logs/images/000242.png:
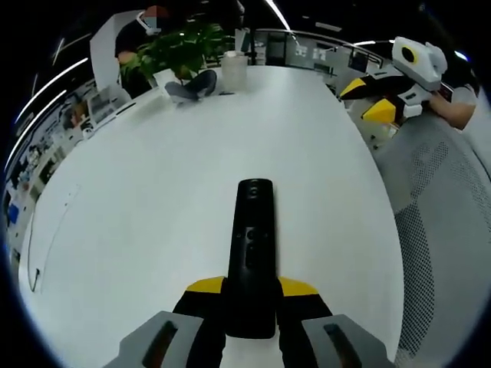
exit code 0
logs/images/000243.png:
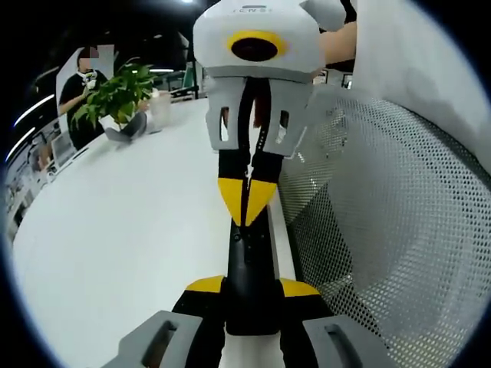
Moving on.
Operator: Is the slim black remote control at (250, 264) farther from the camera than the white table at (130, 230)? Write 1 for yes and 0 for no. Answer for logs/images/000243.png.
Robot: 0
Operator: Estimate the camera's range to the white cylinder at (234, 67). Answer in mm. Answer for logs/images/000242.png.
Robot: 370
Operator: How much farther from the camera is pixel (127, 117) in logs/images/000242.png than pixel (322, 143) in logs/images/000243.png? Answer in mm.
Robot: 220
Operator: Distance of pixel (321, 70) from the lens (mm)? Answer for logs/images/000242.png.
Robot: 4387
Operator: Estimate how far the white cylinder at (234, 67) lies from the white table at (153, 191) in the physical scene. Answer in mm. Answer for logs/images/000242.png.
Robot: 436
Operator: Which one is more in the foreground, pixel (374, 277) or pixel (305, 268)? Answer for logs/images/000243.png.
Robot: pixel (374, 277)
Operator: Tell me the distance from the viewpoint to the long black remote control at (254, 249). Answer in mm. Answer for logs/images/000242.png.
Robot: 116
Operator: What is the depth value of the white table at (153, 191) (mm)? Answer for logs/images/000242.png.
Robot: 185
